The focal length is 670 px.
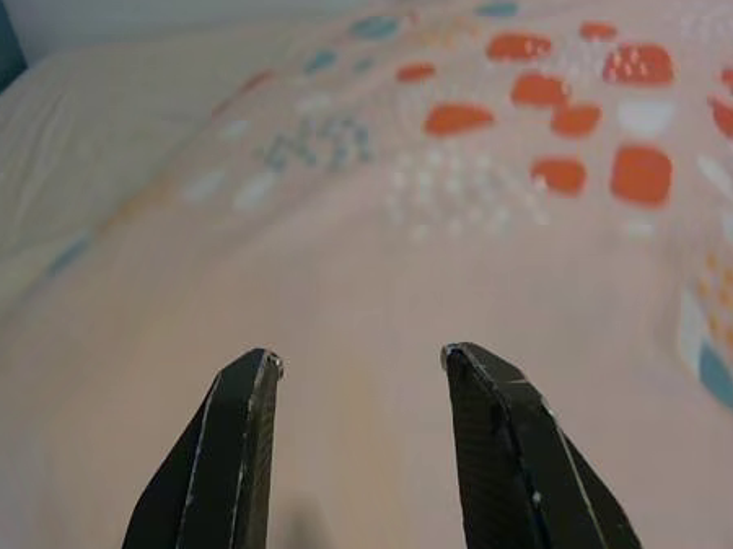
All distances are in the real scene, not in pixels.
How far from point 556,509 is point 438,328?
0.14m

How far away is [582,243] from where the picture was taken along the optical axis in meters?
0.24

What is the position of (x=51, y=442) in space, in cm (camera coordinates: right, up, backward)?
(-10.3, -5.5, -20.9)

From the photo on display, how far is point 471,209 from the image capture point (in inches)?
9.98

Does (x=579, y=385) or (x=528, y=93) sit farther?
(x=528, y=93)

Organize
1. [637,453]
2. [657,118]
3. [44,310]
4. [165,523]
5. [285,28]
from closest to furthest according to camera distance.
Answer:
[165,523] → [637,453] → [44,310] → [657,118] → [285,28]

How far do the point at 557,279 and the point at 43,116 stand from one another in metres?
0.69

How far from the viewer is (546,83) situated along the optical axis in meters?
0.32

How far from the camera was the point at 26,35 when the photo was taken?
85.5 cm

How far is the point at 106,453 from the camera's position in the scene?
7.86 inches

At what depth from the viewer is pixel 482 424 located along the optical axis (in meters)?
0.09

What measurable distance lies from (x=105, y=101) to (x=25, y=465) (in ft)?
2.08

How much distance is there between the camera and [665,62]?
339 mm

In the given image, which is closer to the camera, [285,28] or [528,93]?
[528,93]

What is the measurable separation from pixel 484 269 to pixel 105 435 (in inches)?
5.39

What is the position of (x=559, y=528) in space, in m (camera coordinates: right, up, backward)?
(0.020, -0.027, -0.071)

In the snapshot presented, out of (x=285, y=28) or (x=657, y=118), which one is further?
(x=285, y=28)

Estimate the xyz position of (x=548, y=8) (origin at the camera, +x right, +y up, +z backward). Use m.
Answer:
(0.104, 0.152, -0.395)

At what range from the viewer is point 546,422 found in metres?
0.08

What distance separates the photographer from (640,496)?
7.19 inches

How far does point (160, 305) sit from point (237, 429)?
174 millimetres

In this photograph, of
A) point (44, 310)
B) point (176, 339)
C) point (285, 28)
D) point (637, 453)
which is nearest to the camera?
point (637, 453)

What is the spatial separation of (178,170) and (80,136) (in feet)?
1.45
